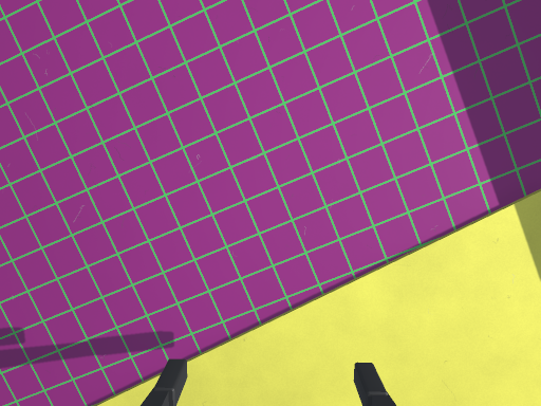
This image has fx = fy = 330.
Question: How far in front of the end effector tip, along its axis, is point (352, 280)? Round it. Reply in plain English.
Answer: I'd say 4 cm.

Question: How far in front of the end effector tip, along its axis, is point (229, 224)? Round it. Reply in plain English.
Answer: I'd say 5 cm.

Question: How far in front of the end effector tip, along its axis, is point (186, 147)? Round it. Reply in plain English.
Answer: I'd say 5 cm.

